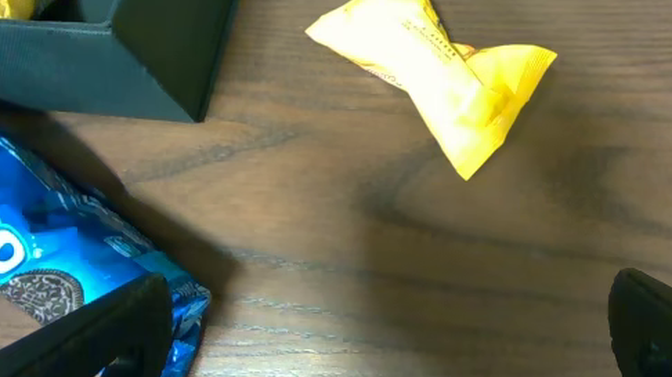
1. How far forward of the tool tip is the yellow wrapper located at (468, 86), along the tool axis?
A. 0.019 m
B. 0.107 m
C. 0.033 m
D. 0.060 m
B
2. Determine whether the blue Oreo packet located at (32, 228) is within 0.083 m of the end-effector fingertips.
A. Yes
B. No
B
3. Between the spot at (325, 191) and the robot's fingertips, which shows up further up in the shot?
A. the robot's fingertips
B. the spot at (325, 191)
B
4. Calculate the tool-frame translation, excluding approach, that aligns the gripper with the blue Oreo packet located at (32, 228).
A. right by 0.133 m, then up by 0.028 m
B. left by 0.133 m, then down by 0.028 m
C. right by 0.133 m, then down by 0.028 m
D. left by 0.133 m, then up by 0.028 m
B
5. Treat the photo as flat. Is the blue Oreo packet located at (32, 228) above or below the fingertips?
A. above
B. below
A
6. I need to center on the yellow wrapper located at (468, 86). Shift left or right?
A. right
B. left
A
